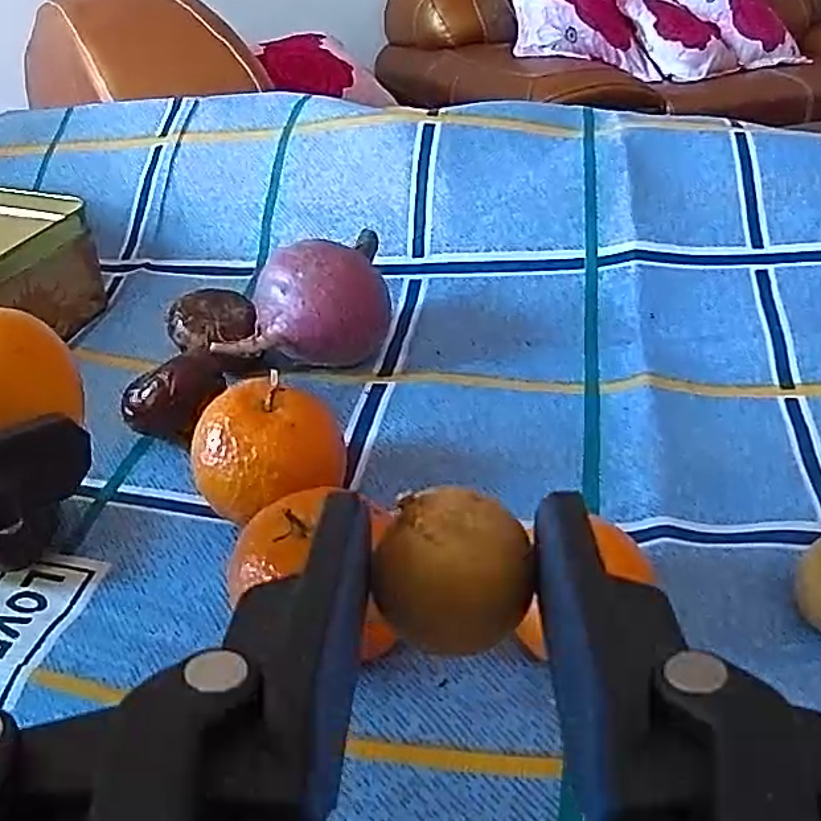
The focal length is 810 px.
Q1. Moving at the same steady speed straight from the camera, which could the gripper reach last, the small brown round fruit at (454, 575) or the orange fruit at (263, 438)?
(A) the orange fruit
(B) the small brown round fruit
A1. (A)

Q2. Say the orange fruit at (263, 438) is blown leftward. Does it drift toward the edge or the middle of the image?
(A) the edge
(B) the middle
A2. (A)

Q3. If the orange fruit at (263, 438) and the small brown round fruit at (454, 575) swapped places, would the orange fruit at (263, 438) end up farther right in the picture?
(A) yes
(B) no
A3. (A)

